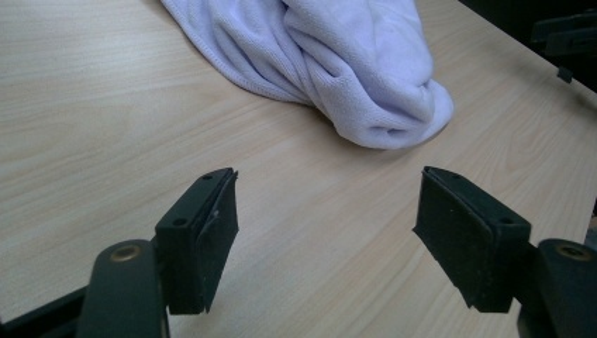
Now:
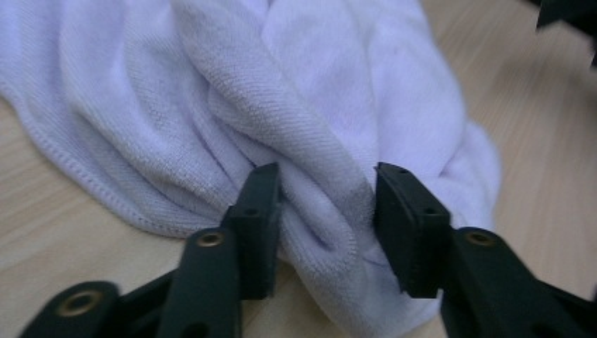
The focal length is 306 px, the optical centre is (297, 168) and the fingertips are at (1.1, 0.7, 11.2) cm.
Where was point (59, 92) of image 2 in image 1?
[204, 14]
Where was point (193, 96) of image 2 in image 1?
[275, 22]
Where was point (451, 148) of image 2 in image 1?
[417, 81]
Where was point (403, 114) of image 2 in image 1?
[390, 58]
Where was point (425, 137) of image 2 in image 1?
[400, 69]
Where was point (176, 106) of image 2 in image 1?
[267, 24]
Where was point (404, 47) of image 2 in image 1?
[398, 30]
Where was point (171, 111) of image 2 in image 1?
[264, 25]
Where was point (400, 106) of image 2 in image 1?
[389, 55]
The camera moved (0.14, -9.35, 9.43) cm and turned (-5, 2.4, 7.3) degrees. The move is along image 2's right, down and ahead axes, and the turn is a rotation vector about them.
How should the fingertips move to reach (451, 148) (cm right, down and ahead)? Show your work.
In image 1: (417, 81)
Lens distortion: small
With the camera's turn undone = (417, 81) rotated by (5, -2.4, -7.3) degrees = (392, 39)
Disparity in y = 39 - 148 = -109 px
Pixels from centre = 39 - 168 = -129 px
Depth = (focal length · move down - pixels from centre · move ahead) / disparity = (306 · (-9.35) - (-129) · 9.43) / (-109) = (-2861.1 - (-1216.47)) / (-109) = -1644.63 / (-109) = 15.1 cm
Right of the camera = (x - centre x) · depth / focal length = (451 - 297) · 15.1 / 306 = 7.6 cm
Down from the camera = (y - centre y) · depth / focal length = (148 - 168) · 15.1 / 306 = -1.0 cm
Offset = (right, down, depth) - fingertips = (7.6, -1.0, 15.1) - (1.1, 0.7, 11.2) = (6.5, -1.7, 3.9) cm
Between the fingers? no
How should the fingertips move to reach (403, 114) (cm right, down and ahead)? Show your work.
In image 1: (390, 58)
Lens distortion: small
With the camera's turn undone = (390, 58) rotated by (5, -2.4, -7.3) degrees = (363, 18)
Disparity in y = 18 - 114 = -96 px
Pixels from centre = 18 - 168 = -150 px
Depth = (focal length · move down - pixels from centre · move ahead) / disparity = (306 · (-9.35) - (-150) · 9.43) / (-96) = (-2861.1 - (-1414.5)) / (-96) = -1446.6 / (-96) = 15.1 cm
Right of the camera = (x - centre x) · depth / focal length = (403 - 297) · 15.1 / 306 = 5.2 cm
Down from the camera = (y - centre y) · depth / focal length = (114 - 168) · 15.1 / 306 = -2.7 cm
Offset = (right, down, depth) - fingertips = (5.2, -2.7, 15.1) - (1.1, 0.7, 11.2) = (4.1, -3.4, 3.9) cm
Between the fingers? no
